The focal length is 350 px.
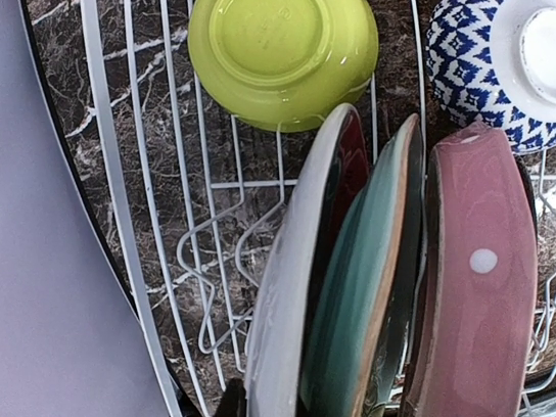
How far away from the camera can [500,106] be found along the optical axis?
0.486ft

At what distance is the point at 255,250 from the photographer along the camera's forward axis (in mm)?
273

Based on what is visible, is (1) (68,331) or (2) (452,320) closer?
(2) (452,320)

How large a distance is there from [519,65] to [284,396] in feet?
0.550

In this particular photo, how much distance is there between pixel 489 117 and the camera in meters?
0.156

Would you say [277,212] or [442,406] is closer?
[442,406]

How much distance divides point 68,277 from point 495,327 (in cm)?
35.1

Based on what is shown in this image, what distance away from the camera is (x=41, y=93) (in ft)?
1.006

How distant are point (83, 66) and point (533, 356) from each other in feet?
1.615

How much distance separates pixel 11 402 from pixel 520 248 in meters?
0.336

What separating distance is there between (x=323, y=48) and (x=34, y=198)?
11.55 inches

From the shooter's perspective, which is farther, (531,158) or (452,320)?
(531,158)

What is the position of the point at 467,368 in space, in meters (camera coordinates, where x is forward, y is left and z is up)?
(0.073, -0.048, -0.040)

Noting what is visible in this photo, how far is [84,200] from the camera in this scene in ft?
1.127

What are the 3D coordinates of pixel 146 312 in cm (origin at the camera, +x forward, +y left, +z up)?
(31.2, 12.6, -10.1)

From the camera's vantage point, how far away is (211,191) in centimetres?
26.0

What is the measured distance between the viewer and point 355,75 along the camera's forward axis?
0.539 ft

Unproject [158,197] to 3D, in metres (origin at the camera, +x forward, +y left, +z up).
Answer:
(0.271, 0.096, 0.009)

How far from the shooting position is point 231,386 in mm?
84

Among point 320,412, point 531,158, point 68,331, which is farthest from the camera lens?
point 68,331

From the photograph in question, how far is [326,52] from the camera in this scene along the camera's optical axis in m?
0.151

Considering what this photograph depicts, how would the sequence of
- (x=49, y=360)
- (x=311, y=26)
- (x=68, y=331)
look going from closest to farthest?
(x=311, y=26), (x=49, y=360), (x=68, y=331)

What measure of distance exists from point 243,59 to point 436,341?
0.141 metres
